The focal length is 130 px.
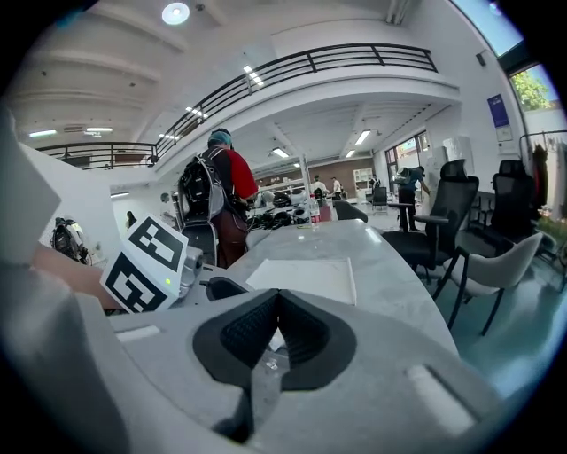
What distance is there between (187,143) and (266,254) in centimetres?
337.9

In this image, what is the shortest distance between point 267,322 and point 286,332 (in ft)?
0.06

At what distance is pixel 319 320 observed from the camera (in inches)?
2.47

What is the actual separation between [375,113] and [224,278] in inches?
161.24

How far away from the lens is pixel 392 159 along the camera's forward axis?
3.82 m

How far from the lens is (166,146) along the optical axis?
3.06 metres

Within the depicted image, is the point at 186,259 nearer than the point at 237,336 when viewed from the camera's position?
No

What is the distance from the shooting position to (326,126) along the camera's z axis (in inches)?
115.71

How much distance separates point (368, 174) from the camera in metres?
4.28

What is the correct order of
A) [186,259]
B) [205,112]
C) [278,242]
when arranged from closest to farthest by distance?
1. [186,259]
2. [278,242]
3. [205,112]

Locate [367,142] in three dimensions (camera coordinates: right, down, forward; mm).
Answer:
(3026, -2910, 3855)

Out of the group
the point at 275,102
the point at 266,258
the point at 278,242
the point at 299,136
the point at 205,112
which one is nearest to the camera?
the point at 266,258

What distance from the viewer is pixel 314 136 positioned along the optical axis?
3.47 m

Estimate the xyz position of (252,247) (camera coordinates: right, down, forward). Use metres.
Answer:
(-0.168, 0.136, 0.755)

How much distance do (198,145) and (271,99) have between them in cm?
184.1

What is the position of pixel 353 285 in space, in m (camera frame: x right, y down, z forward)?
(0.134, 0.117, 0.222)

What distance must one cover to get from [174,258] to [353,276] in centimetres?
42.1

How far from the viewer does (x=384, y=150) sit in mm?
3840

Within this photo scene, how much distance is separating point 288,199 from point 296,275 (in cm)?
211.5

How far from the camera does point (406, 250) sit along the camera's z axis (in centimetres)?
75.3

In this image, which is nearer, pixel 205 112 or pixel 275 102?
pixel 275 102

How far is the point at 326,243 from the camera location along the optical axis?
625mm
